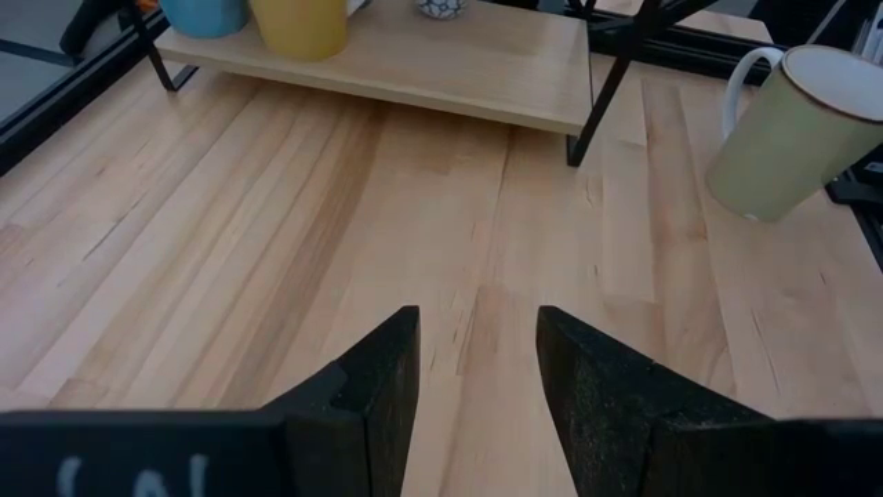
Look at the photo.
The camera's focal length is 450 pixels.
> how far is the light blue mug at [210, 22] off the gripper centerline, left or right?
left: 23 centimeters
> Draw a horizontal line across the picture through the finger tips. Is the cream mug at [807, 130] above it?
yes
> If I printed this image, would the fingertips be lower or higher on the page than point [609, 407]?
higher
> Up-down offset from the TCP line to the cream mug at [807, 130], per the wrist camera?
up: 3 centimeters
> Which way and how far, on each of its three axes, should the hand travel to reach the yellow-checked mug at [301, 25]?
left: 14 centimeters / up: 11 centimeters / forward: 33 centimeters
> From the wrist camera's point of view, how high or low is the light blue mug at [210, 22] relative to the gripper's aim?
up: 12 centimeters
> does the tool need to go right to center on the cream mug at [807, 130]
yes
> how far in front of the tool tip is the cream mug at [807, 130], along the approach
25 centimeters
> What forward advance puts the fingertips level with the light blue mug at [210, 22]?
35 centimeters
